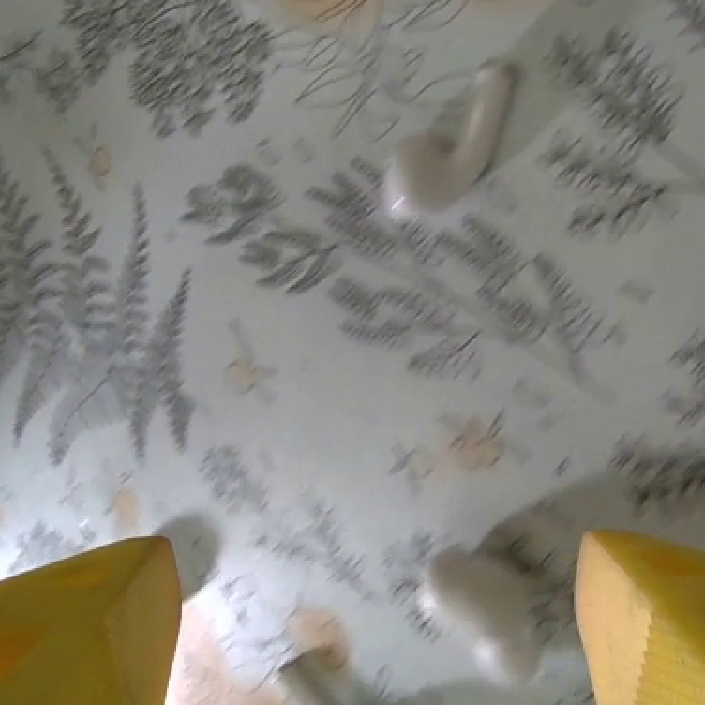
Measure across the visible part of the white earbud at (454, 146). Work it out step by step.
Physical span: about 3.1 cm
Edges: (389, 210), (513, 90)
Span in pixels = sqrt((513 - 389)^2 + (210 - 90)^2) = 173 px
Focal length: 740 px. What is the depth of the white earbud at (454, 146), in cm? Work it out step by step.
Depth = focal length * physical span / span in pixels = 740 * 3.1 / 173 = 13.3 cm
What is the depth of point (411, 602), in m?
0.158
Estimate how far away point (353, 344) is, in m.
0.159
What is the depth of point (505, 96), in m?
0.130
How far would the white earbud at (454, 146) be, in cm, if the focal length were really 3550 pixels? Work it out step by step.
Depth = focal length * physical span / span in pixels = 3550 * 3.1 / 173 = 63.6 cm
